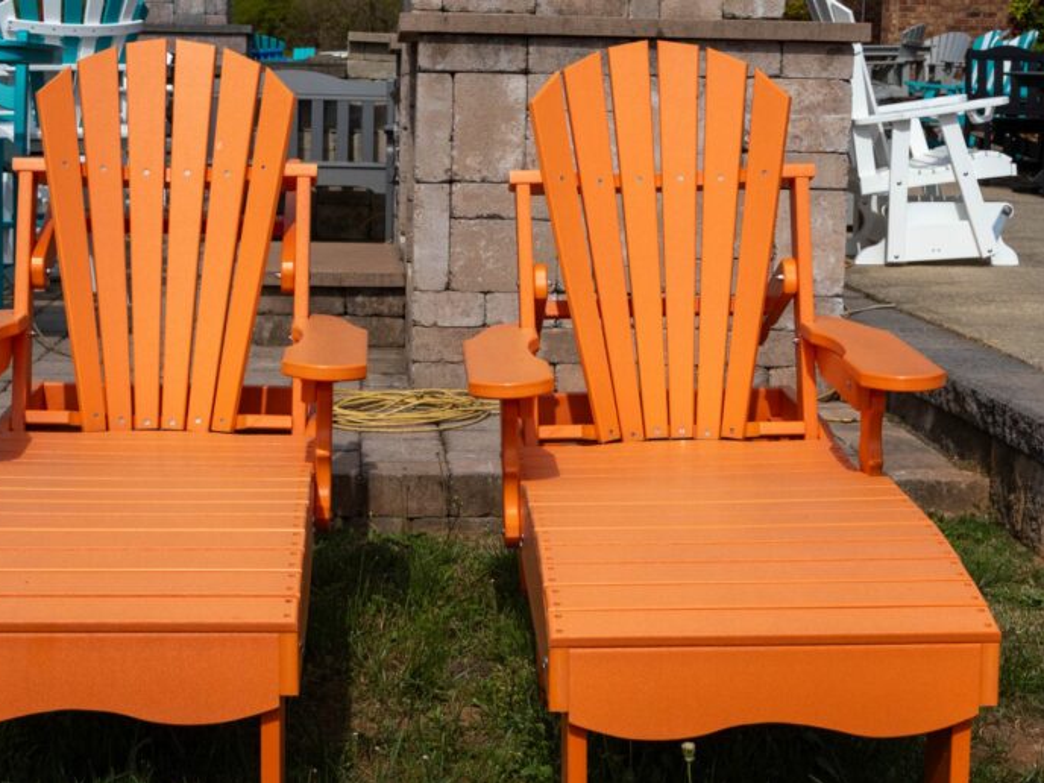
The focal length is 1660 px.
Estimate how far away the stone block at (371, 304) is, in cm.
577.3
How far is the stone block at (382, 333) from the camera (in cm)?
581.6
